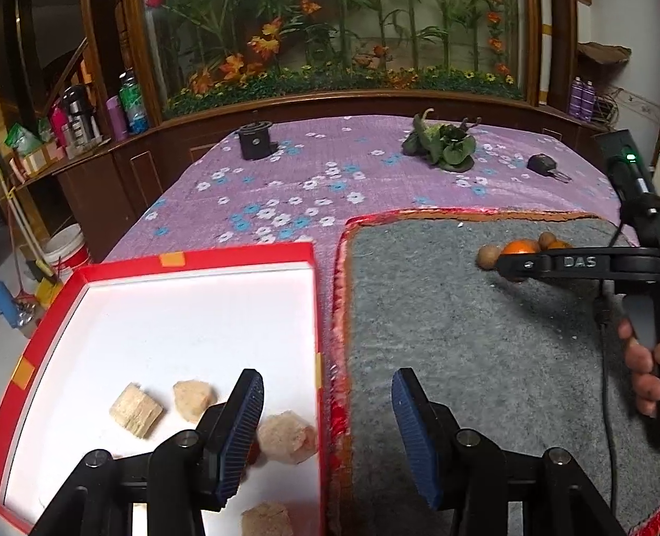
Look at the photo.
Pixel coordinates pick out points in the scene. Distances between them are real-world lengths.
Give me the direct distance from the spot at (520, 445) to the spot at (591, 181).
approx. 56.2 cm
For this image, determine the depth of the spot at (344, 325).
approx. 23.5 cm
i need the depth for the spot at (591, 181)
approx. 45.1 cm
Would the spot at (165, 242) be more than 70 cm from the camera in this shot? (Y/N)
N
